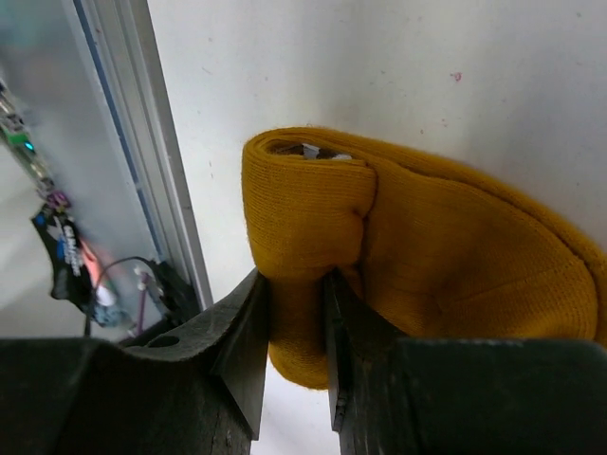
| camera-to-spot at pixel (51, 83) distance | 14.5 inches |
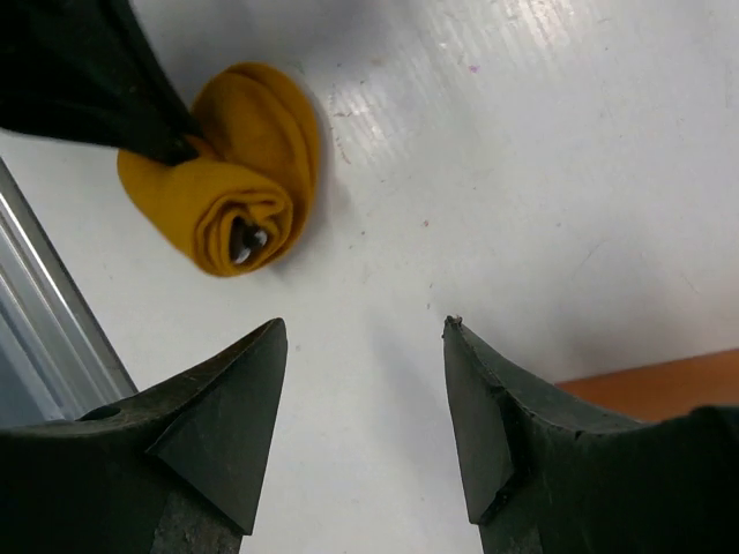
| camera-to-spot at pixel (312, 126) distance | 8.2 inches |
